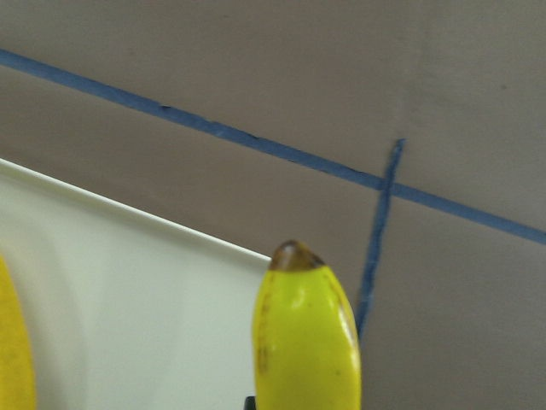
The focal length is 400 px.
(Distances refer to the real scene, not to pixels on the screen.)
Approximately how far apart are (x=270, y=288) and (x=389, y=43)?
9.42 inches

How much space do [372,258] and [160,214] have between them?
0.15 meters

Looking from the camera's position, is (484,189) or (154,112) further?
(484,189)

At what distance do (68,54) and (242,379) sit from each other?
24.1 cm

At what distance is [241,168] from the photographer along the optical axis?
0.27 meters

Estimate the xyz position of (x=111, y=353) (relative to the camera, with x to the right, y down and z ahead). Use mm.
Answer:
(-100, 90, 244)

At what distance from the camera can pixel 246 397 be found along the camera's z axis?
25.4 centimetres

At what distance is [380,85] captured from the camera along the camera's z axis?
297 millimetres

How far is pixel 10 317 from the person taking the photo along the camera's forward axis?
223 mm

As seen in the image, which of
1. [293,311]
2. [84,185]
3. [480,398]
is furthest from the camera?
[480,398]

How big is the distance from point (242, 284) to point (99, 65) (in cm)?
17.4

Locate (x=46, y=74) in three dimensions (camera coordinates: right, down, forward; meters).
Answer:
(-0.147, -0.086, 0.257)

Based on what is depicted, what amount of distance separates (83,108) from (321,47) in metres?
0.17

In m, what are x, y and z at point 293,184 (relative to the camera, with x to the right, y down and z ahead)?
(0.014, -0.016, 0.278)

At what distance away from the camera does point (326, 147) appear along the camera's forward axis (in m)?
0.28

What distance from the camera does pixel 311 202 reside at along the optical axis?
279 mm

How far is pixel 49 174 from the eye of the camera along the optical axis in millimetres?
250

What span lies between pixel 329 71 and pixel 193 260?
0.547 ft

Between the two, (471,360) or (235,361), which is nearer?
(235,361)

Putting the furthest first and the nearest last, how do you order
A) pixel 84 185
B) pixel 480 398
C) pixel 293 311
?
pixel 480 398, pixel 84 185, pixel 293 311

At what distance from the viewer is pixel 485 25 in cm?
32.0

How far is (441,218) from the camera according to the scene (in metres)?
0.29
